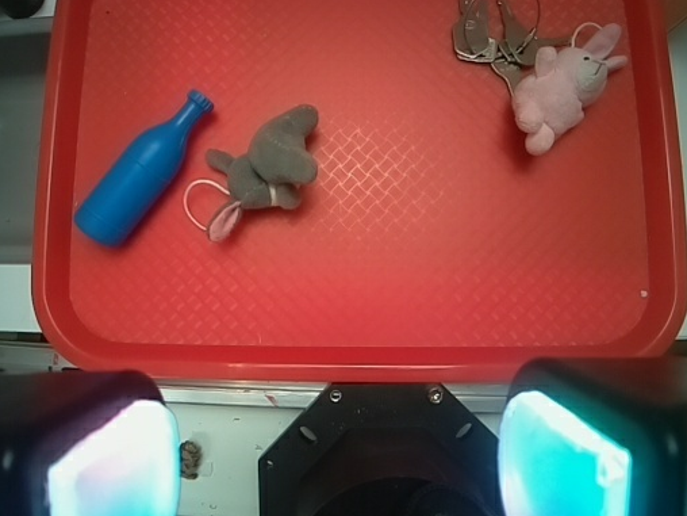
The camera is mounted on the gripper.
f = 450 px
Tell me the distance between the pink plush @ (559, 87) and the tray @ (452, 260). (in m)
0.122 m

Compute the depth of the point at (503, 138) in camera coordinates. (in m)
0.298 m

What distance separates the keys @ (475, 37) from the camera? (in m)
0.297 m

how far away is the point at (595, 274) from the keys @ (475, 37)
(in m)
0.178 m

